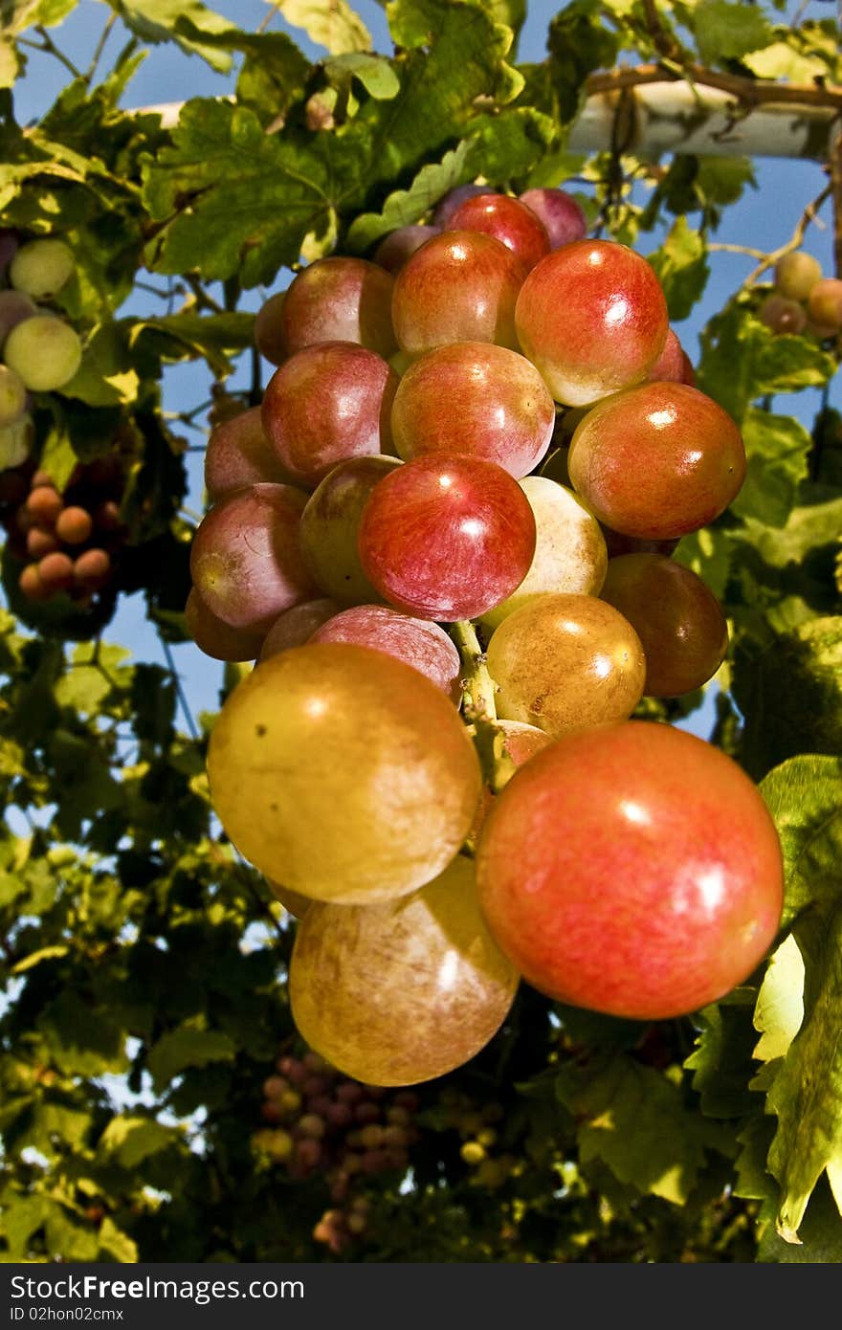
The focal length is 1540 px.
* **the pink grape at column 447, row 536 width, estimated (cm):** 2.2
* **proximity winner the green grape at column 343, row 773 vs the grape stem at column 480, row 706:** green grape
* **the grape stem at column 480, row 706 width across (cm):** 0.4
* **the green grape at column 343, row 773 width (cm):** 2.5
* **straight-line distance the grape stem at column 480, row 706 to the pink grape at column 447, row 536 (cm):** 2.1
